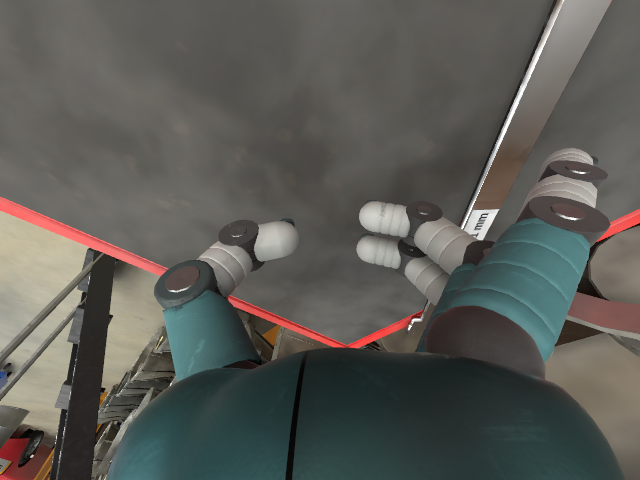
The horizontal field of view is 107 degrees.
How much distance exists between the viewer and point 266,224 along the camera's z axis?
0.124 meters

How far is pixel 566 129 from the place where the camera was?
0.402ft

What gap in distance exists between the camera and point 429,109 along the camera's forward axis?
118 mm

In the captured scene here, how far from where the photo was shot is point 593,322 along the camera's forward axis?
20.8 cm

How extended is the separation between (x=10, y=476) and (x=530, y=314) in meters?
10.230

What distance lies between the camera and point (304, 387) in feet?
0.108

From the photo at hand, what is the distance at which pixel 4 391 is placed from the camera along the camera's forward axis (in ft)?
4.072

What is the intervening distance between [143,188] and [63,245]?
2133mm

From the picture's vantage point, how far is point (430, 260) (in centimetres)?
11.6

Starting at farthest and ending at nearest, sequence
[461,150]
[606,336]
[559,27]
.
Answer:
[606,336], [461,150], [559,27]

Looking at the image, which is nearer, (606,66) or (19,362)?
(606,66)

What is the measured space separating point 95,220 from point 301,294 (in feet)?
0.544

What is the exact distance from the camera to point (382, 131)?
12.5cm

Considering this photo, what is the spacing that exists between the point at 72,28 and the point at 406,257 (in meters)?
0.179

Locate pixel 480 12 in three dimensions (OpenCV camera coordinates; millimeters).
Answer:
(64, -91, 94)

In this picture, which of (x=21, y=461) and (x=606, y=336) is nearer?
(x=606, y=336)

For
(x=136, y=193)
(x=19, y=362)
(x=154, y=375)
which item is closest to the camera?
(x=136, y=193)

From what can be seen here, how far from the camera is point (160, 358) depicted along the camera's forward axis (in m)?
2.014

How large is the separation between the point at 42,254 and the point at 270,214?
2.390 metres

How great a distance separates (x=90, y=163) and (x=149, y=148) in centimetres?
4.1

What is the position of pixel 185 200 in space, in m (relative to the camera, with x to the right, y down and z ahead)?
(-0.089, -0.026, 0.156)

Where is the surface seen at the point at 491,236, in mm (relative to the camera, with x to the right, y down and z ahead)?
(124, -3, 171)

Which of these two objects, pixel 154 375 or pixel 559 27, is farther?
pixel 154 375
